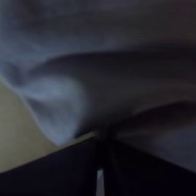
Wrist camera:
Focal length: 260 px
please estimate depth for the spot at pixel (17, 11)
Use centimetres. 8.3 centimetres
How far away from the viewer does the spot at pixel (174, 65) sit (centimetres)? 9.8 centimetres
depth from camera for the spot at pixel (133, 10)
Use centimetres. 8.5 centimetres
